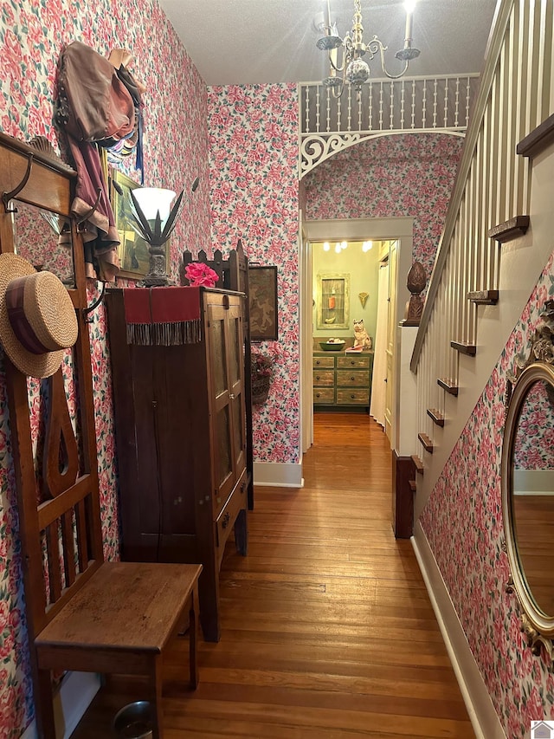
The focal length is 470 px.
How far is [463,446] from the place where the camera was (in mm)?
1972

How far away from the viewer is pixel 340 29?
2.99 metres

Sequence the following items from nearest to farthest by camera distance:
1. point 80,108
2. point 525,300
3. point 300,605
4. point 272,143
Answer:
point 525,300
point 80,108
point 300,605
point 272,143

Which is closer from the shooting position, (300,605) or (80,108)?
(80,108)

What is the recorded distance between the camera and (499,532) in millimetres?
1534

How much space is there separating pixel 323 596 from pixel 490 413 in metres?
1.47

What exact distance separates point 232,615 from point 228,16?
342 cm

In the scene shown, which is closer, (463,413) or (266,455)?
(463,413)

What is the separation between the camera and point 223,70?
3490 millimetres

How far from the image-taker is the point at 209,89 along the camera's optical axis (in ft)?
12.3

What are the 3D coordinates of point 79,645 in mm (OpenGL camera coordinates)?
(-596, -830, -1404)

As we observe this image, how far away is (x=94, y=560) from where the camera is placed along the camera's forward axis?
70.8 inches

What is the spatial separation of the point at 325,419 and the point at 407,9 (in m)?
4.89

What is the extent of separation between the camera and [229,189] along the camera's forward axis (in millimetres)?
3850

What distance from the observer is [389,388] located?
5.61m

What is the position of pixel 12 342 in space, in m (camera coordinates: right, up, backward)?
(-0.73, 0.07, -1.29)

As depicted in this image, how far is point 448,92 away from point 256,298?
91.1 inches

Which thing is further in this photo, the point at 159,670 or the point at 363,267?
the point at 363,267

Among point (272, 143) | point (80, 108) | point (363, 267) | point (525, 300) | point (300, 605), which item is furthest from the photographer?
point (363, 267)

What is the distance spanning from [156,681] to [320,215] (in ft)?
13.2

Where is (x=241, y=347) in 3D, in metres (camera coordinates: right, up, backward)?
(-0.21, 0.13, -2.76)

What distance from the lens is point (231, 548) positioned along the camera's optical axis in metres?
3.03

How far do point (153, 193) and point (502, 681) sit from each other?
231 centimetres
